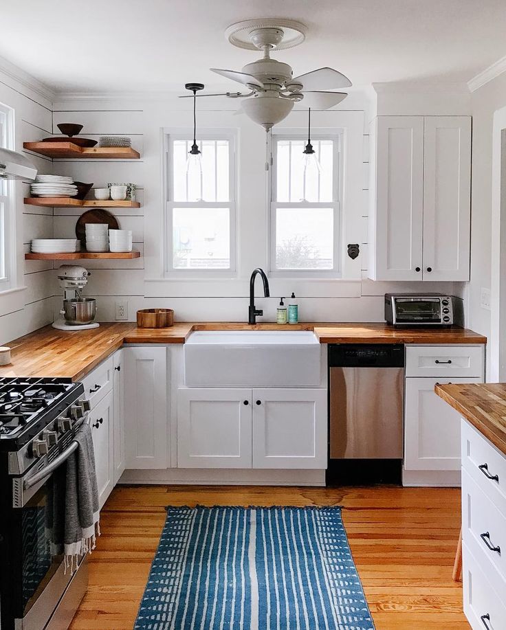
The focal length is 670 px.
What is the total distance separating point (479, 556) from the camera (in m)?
2.29

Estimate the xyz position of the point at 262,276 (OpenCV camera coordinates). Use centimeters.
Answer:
(6, -24, 423)

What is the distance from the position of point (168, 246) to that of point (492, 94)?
225 centimetres

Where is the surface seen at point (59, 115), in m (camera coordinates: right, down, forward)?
(-1.30, -1.34, 4.49)

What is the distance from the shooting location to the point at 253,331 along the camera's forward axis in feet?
14.4

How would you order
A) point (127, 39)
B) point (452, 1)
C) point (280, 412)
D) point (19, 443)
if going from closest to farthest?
point (19, 443) → point (452, 1) → point (127, 39) → point (280, 412)

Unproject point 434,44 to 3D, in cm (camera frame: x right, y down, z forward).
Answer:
(90, -134, 330)

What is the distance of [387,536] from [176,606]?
1.19 meters

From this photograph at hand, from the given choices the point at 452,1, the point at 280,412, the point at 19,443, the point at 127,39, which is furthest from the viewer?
the point at 280,412

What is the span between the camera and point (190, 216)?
4.61m

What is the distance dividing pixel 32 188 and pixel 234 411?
1.83 meters

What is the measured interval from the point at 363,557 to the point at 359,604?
433 mm

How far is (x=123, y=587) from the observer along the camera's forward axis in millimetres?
2898

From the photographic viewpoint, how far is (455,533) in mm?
3438

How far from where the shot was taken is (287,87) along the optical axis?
2.82 meters

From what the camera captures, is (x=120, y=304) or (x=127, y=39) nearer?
(x=127, y=39)

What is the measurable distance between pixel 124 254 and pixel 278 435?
4.92ft

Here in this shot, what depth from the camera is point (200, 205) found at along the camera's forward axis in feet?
15.0

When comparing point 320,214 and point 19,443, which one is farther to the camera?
point 320,214

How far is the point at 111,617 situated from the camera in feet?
8.73

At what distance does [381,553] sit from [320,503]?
0.65 meters

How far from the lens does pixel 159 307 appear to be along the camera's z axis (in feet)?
15.1

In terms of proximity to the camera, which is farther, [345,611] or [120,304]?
[120,304]
